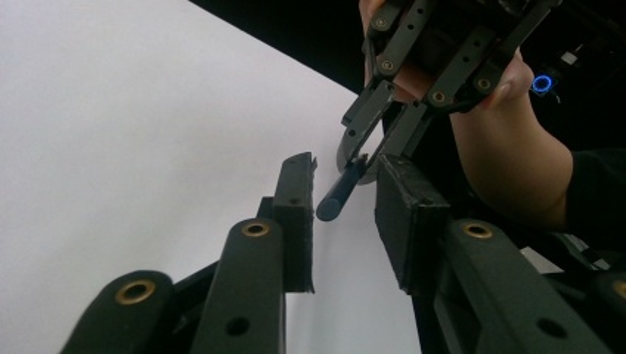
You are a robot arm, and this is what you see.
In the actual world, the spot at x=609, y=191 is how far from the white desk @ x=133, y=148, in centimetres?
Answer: 40.8 centimeters
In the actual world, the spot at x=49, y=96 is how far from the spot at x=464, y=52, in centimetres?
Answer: 25.5 centimeters
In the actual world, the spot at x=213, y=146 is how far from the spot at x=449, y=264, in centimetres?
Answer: 22.2 centimeters
